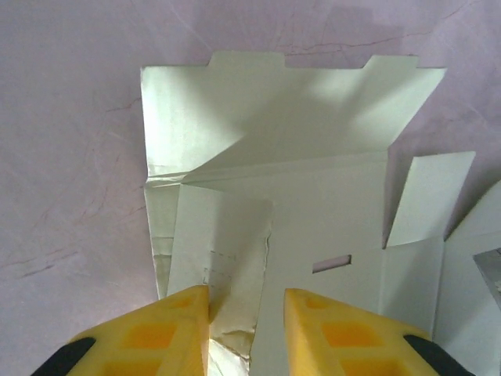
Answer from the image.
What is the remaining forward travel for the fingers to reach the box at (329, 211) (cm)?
Still 4.1 cm.
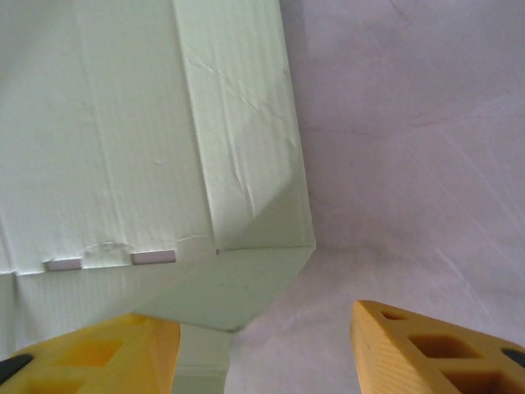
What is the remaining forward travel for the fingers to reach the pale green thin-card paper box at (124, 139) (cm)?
Still 5.2 cm.
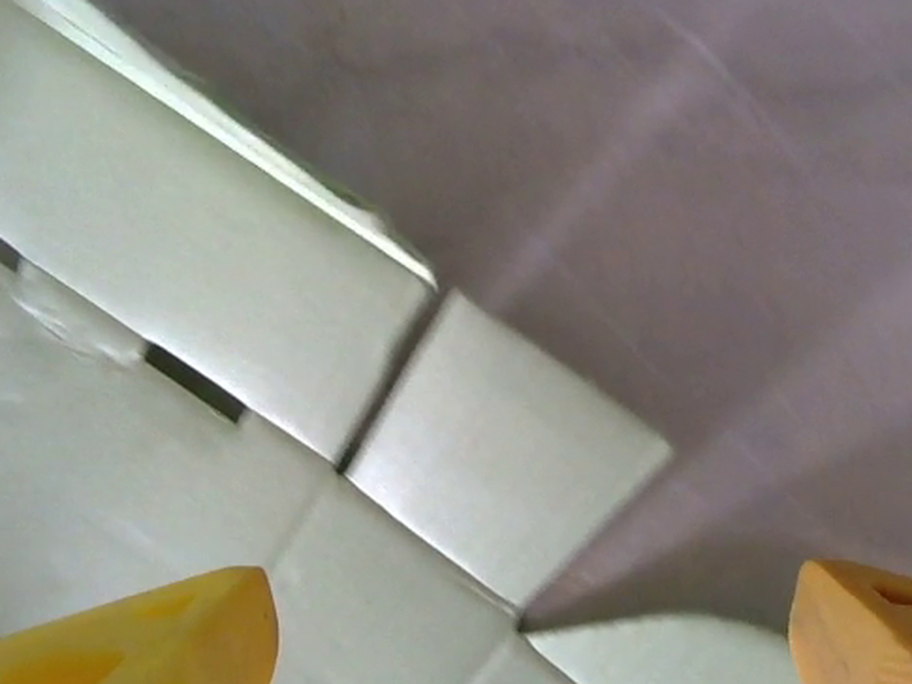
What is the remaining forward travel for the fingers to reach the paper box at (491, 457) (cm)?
Still 3.0 cm.
